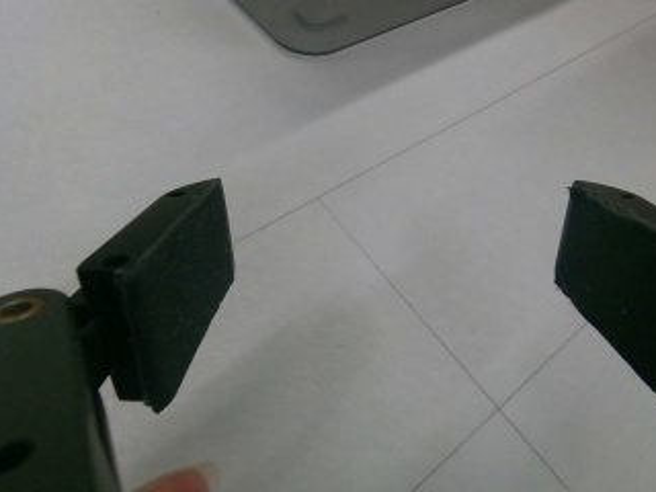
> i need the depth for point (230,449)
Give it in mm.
around 120mm
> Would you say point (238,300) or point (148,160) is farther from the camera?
point (148,160)
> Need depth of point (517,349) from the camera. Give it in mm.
around 138mm
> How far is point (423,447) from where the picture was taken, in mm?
around 122mm
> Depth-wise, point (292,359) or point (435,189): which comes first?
point (292,359)
